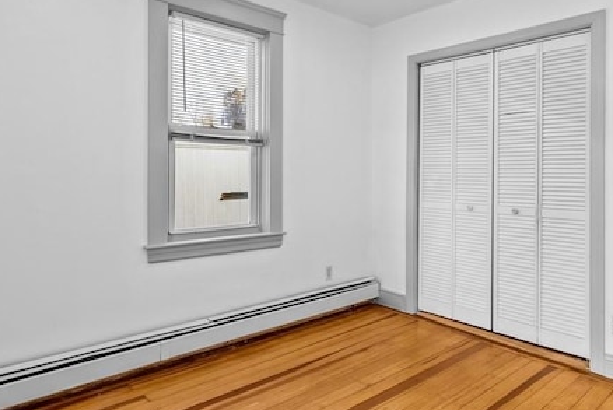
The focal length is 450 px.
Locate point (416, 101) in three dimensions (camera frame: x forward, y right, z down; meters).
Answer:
(3.90, 0.96, -0.91)

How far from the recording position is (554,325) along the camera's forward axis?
310 cm

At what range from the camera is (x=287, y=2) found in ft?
11.6

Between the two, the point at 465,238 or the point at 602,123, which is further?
the point at 465,238

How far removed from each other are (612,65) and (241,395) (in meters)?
2.96

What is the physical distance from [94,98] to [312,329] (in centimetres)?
231

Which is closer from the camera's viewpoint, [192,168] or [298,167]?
[192,168]

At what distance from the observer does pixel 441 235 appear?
383 cm

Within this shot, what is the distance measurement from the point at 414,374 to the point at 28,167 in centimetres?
253

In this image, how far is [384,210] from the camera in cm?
421

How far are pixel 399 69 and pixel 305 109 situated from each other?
38.9 inches

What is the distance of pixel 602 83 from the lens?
2.72 metres

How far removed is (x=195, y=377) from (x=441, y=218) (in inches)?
90.0

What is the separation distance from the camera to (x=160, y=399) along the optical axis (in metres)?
2.55

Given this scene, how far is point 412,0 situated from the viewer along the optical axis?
3564 millimetres

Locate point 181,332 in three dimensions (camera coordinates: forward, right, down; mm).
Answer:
(2931, -798, 811)

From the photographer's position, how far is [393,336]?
3.48 m

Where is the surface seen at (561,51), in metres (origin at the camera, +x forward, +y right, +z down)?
(2.97, 1.72, -1.04)

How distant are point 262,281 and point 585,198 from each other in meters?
2.33

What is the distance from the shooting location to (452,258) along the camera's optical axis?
3743 millimetres

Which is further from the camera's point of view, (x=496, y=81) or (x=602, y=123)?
(x=496, y=81)
